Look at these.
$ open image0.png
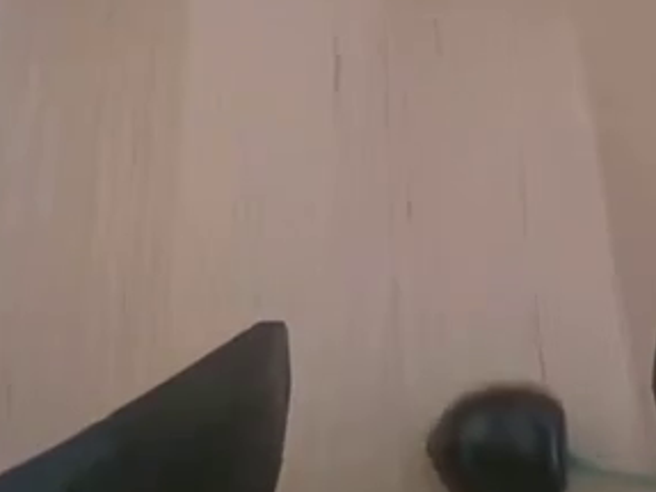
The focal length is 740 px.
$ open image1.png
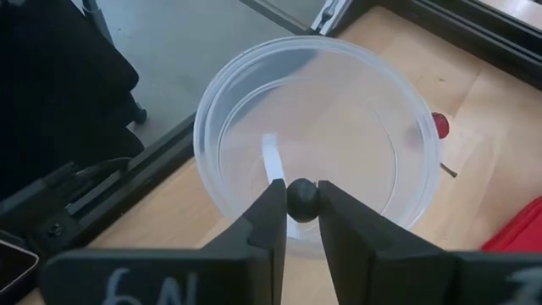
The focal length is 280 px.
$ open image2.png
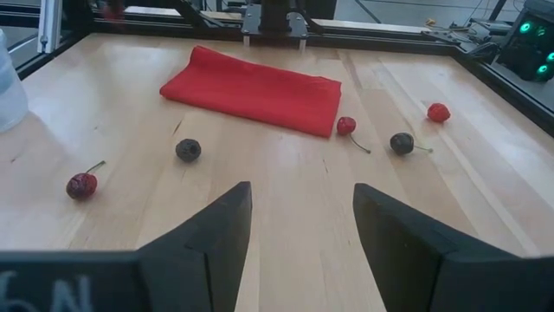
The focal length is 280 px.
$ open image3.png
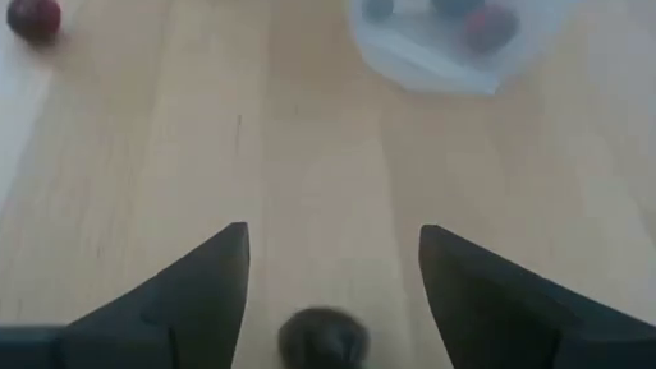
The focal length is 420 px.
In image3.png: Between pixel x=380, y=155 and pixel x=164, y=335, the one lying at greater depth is pixel x=380, y=155.
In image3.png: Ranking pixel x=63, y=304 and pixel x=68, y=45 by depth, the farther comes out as pixel x=68, y=45.
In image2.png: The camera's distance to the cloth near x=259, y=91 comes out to 384 millimetres.
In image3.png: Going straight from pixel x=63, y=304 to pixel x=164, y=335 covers 101 millimetres.
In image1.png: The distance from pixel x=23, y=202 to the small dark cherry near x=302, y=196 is 137 millimetres.
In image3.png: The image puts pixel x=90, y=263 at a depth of 138 millimetres.
